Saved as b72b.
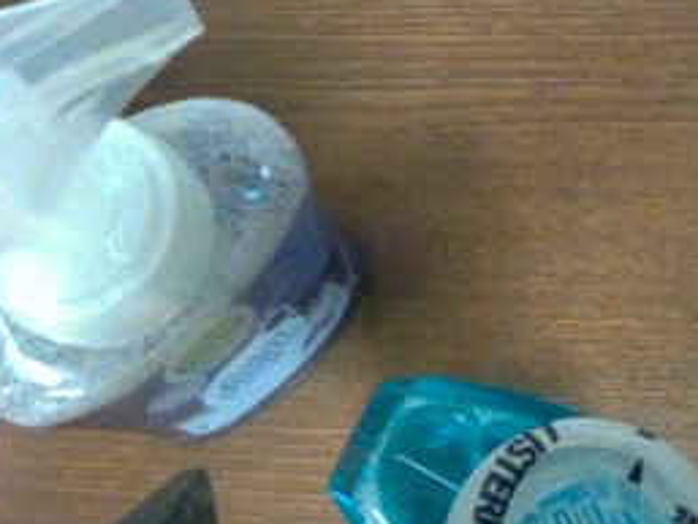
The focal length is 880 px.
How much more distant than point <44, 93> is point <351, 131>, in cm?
17.0 centimeters
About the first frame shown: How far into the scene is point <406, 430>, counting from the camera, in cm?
14.7 centimeters
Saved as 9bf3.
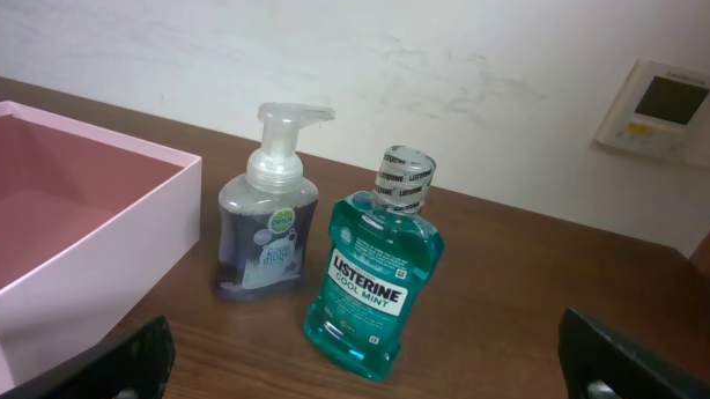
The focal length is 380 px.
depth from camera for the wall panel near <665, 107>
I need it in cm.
53.1 centimeters
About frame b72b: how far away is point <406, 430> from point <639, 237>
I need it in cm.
15.2 centimeters
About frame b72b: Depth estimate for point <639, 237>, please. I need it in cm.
27.1 centimeters
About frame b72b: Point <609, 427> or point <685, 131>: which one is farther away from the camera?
Point <685, 131>
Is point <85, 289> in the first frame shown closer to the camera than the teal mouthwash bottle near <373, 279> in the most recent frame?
Yes
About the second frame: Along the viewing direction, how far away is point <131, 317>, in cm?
28.4 centimeters
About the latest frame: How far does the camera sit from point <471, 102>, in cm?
56.7 centimeters
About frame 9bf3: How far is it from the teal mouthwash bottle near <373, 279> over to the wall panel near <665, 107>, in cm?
55.0 centimeters
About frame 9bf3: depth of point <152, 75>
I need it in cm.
59.6 centimeters
